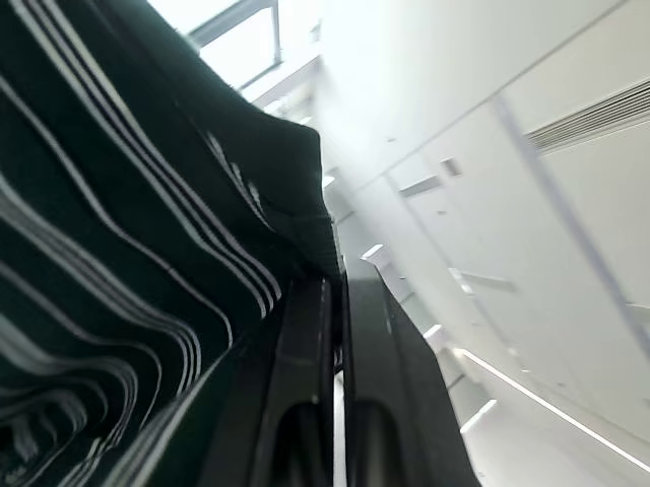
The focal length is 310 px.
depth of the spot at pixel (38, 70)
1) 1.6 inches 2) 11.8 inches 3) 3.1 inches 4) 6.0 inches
3) 3.1 inches
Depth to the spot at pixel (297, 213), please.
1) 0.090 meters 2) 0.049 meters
1) 0.090 meters
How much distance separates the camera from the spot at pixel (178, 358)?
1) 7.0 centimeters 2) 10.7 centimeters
2) 10.7 centimeters
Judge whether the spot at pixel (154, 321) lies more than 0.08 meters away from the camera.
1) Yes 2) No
1) Yes
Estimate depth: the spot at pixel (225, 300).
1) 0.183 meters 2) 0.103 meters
2) 0.103 meters
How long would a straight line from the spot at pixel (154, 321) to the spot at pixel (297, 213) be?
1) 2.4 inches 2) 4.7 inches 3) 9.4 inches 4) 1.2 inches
1) 2.4 inches
